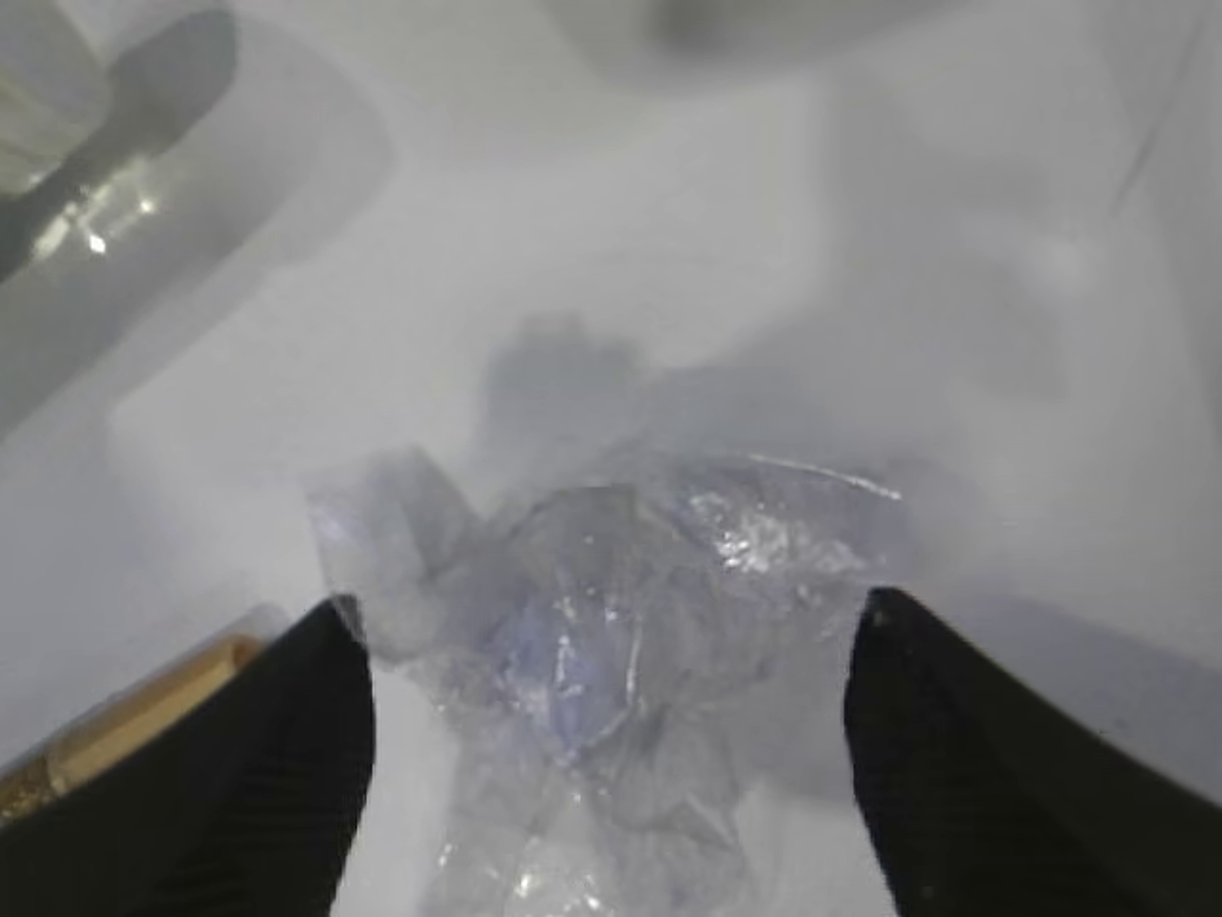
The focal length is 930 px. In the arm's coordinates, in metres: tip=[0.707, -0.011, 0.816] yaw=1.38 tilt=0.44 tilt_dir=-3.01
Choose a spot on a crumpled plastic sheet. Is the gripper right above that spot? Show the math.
Crumpled plastic sheet: at (613, 631)
Where the gripper would land: (610, 610)
Error right in the image: about 0.001 m
Error up in the image: about -0.003 m
Image right, in the arm's axes = (cos(yaw), sin(yaw)) = (cos(1.38), sin(1.38)) = (0.190, 0.982)
Image up, in the arm's axes = (-sin(yaw), cos(yaw)) = (-0.982, 0.190)
Move = error right * image right + error up * image up = 0.001 * (0.190, 0.982) + (-0.003) * (-0.982, 0.190) = (0.003, 0.000) m
Goal = tip + move = (0.707, -0.011) + (0.003, 0.000) = (0.710, -0.011) m
Distance to move = sqrt(0.003^2 + 0.000^2) = 0.003 m
Lined up (within 0.02 m)? 0.003 < 0.02, so yes
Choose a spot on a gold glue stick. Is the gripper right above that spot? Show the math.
Gold glue stick: at (115, 736)
Where the gripper would land: (610, 610)
Error right in the image: about -0.074 m
Error up in the image: about -0.021 m
Image right, in the arm's axes = (cos(yaw), sin(yaw)) = (cos(1.38), sin(1.38)) = (0.190, 0.982)
Image up, in the arm's axes = (-sin(yaw), cos(yaw)) = (-0.982, 0.190)
Move = error right * image right + error up * image up = -0.074 * (0.190, 0.982) + (-0.021) * (-0.982, 0.190) = (0.007, -0.077) m
Goal = tip + move = (0.707, -0.011) + (0.007, -0.077) = (0.714, -0.088) m
Distance to move = sqrt(0.007^2 + (-0.077)^2) = 0.077 m
Lined up (within 0.02 m)? 0.077 >= 0.02, so no
